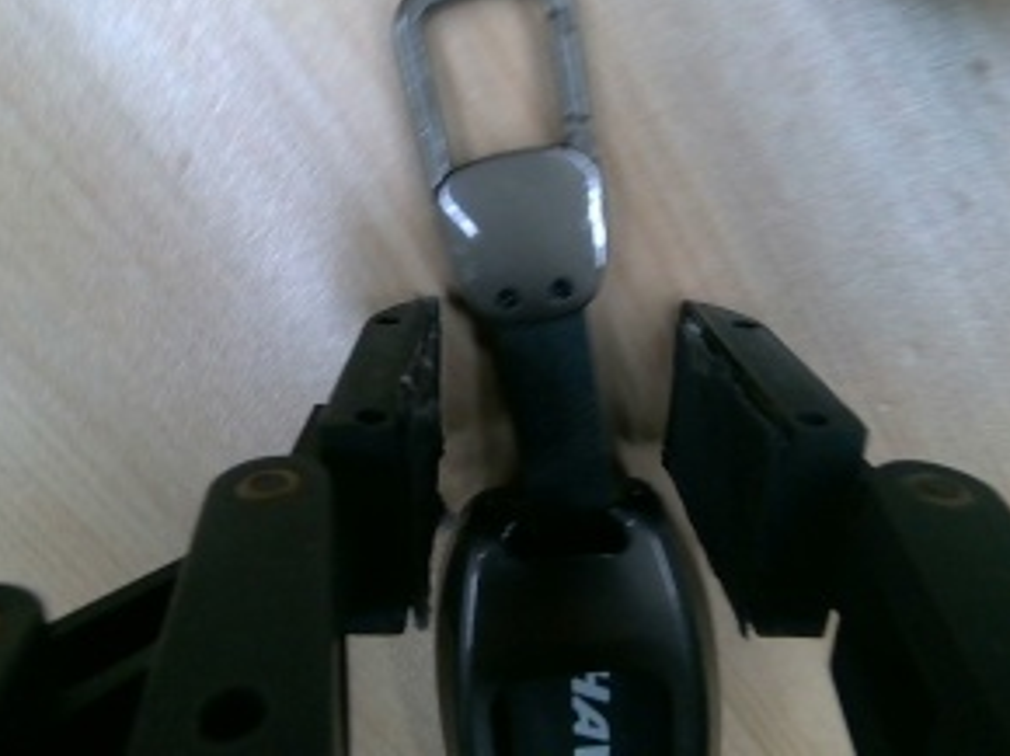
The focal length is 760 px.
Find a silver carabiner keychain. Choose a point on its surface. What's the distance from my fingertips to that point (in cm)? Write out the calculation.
Where the fingertips would meet: at (556, 395), depth: about 11.2 cm
Silver carabiner keychain: at (520, 200), depth: about 8.3 cm
Ahead = object depth - fingertip depth = 8.3 - 11.2 = -2.9 cm
Right of the fingertips: about -0.6 cm
Down from the fingertips: about -2.4 cm
Distance = sqrt(ahead^2 + right^2 + down^2) = sqrt((-2.9)^2 + (-0.6)^2 + (-2.4)^2) = 3.8 cm
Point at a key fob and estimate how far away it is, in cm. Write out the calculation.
Position in the image: (572, 625)
Edges: (440, 618), (705, 618)
Size in pixels = 705 - 440 = 265 px
Real size: about 3.0 cm
Distance from the camera = focal length * real size / size in pixels = 760 * 3.0 / 265 = 8.6 cm
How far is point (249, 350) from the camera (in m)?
0.108
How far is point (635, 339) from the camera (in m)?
0.107
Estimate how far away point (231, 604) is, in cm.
5.6
